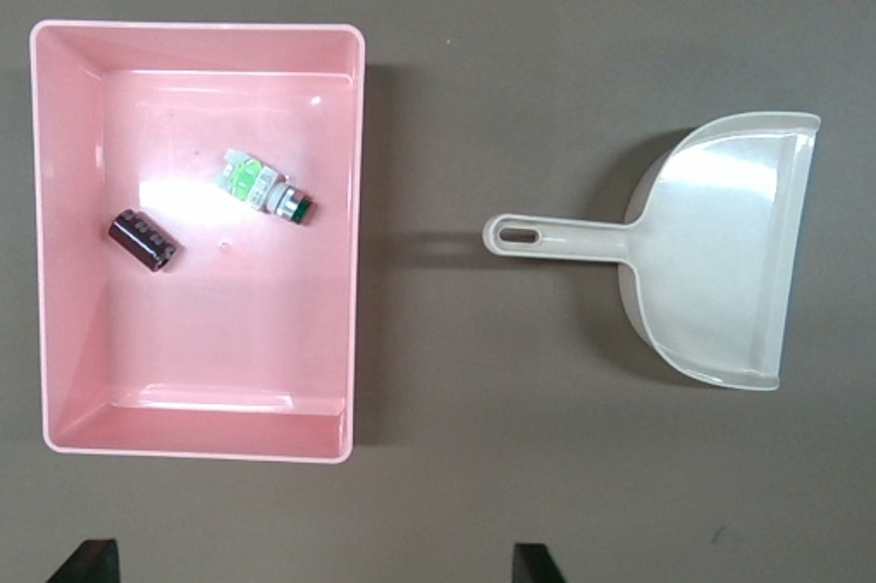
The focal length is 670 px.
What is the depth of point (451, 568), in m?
0.621
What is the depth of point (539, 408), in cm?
60.1
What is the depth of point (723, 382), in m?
0.573
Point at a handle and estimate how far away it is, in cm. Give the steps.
Location: (577, 246)
Edges: (484, 234), (626, 242)
Span in pixels = √((626 - 484)² + (242 - 234)²) = 142 px
Physical span ≈ 11.7 cm
Distance from the camera = focal length · physical span / span in pixels = 670 · 11.7 / 142 = 55.2 cm
